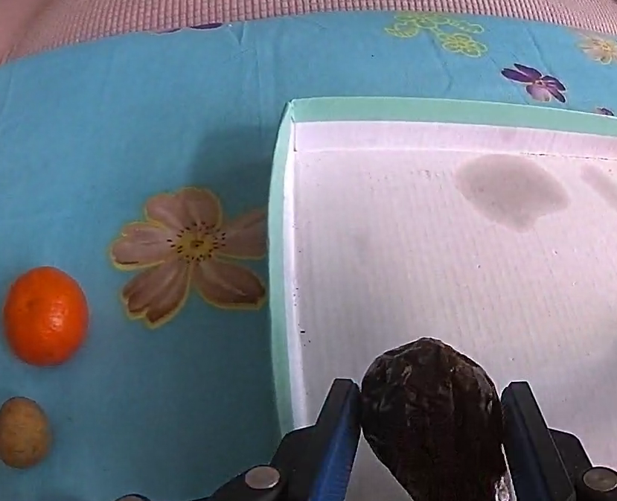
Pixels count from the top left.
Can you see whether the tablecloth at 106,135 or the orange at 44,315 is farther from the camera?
The tablecloth.
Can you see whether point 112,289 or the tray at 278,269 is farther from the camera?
Point 112,289.
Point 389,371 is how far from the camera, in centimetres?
10.6 centimetres.
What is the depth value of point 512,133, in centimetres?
22.0 centimetres.
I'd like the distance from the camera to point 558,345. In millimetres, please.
164 millimetres.
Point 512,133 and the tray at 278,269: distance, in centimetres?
15.0 centimetres.
